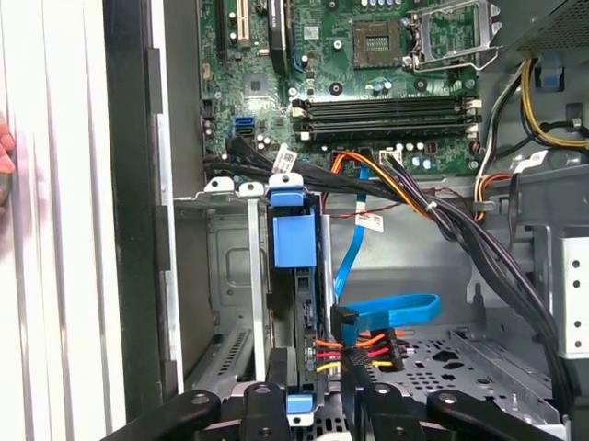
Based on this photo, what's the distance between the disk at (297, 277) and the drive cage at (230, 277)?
16.4 cm
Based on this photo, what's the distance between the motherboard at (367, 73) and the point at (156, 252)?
24.8 cm
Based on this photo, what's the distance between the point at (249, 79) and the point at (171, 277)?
21.5 cm
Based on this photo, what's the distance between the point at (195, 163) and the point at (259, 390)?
21.9 cm
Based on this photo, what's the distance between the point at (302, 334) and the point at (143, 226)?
9.6 cm
